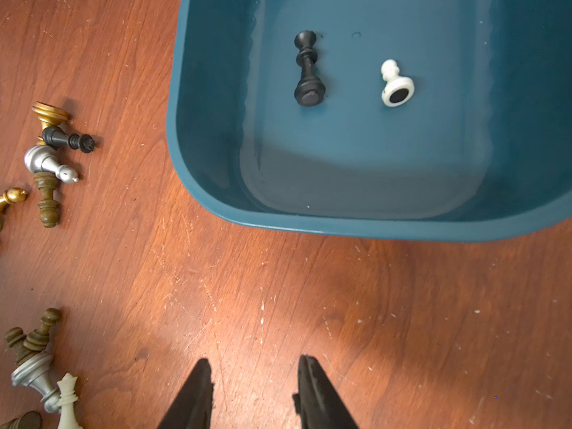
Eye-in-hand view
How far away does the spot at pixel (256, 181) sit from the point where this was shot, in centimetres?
roughly 17.5 cm
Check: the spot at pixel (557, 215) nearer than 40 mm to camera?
no
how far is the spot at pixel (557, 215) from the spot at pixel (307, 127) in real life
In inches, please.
roughly 4.7 in
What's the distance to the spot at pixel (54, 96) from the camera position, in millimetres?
roughly 231 mm
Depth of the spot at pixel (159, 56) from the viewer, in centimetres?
roughly 21.2 cm
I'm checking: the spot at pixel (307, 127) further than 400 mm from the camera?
no
